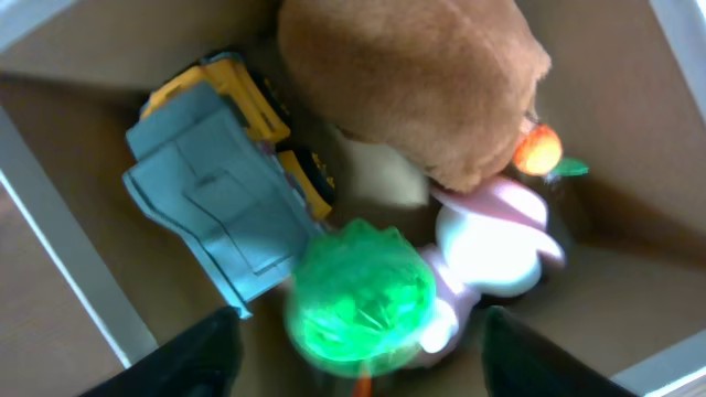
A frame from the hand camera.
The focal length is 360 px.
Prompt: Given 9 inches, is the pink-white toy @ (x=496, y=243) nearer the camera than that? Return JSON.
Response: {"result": true}

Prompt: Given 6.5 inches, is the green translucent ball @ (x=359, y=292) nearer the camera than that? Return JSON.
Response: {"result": true}

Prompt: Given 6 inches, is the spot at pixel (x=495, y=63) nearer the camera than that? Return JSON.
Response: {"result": true}

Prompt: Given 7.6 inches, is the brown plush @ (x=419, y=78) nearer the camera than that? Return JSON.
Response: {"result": true}

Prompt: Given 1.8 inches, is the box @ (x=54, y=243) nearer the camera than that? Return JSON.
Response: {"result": false}

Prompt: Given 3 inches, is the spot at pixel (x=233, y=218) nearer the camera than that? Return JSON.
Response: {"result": false}

